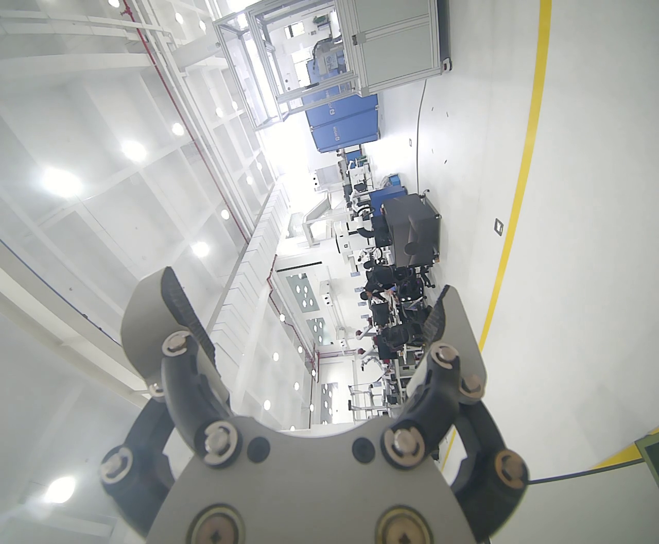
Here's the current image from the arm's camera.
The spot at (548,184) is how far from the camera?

~113 centimeters.

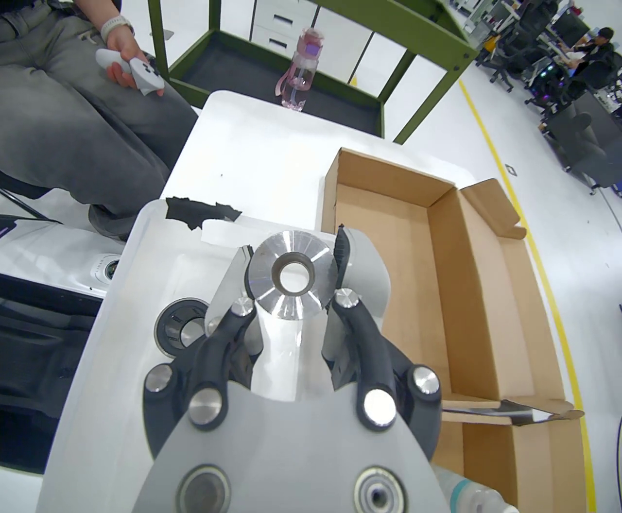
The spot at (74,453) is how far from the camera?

~19 centimeters.

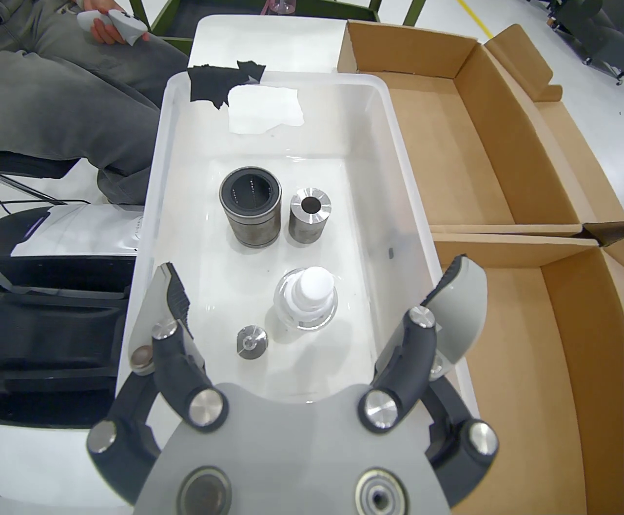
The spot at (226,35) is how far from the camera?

~38 centimeters.

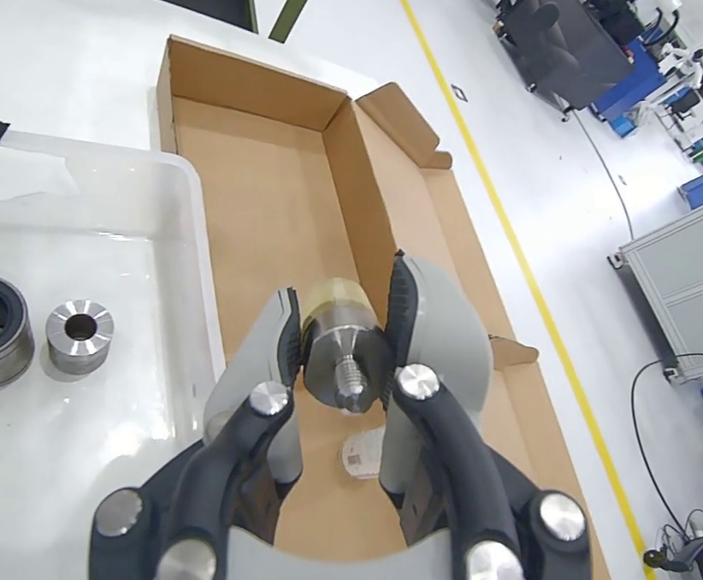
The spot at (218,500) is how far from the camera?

~7 centimeters.

